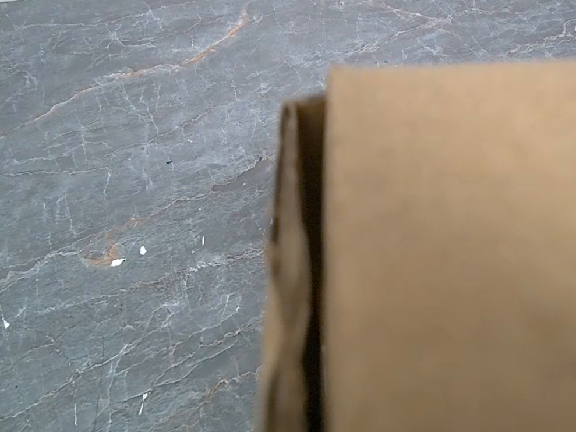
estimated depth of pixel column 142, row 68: 0.32 meters
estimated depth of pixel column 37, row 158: 0.28 meters
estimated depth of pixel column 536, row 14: 0.30 meters
